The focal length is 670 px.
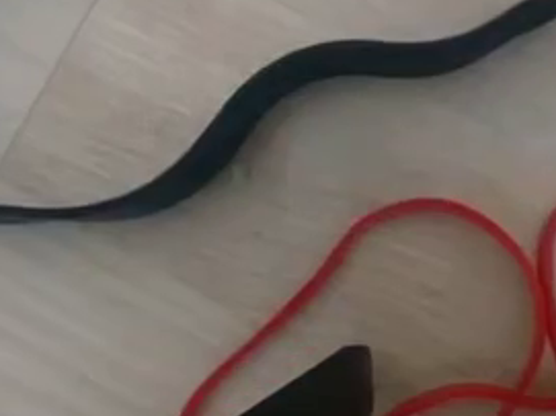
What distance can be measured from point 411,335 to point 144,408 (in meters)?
0.039

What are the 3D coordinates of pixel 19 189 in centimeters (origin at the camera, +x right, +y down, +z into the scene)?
(-3.4, -0.2, 9.9)

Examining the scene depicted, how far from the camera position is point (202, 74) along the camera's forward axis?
0.096m

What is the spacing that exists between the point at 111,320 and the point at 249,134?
1.27 inches

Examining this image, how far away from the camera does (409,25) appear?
9.5 cm

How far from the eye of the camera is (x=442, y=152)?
0.300ft

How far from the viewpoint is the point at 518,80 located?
0.302ft

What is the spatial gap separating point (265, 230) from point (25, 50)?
40 millimetres

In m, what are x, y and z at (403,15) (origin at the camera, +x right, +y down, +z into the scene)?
(0.018, -0.027, 0.095)

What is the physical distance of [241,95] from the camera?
0.299ft

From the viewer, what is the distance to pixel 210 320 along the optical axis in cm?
9.6

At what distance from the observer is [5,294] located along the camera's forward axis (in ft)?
0.329

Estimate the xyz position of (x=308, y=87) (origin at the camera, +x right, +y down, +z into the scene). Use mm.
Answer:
(5, -17, 94)

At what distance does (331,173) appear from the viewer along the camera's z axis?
93 mm

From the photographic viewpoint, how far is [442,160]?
9.2cm

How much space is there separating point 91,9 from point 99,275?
0.036 metres
